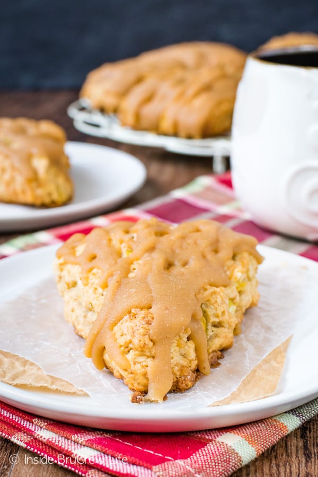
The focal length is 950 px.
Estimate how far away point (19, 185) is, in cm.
60.3
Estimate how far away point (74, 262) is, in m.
0.46
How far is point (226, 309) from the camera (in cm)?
43.9
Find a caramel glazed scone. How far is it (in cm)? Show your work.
Pixel: (158, 298)
Endpoints: (65, 309), (256, 287)
Apparent size = sqrt((256 - 65)**2 + (309 - 287)**2) = 192 px
Physical size ~ 8.8 cm
Depth = focal length * physical size / apparent size = 950 * 8.8 / 192 = 43.5 cm
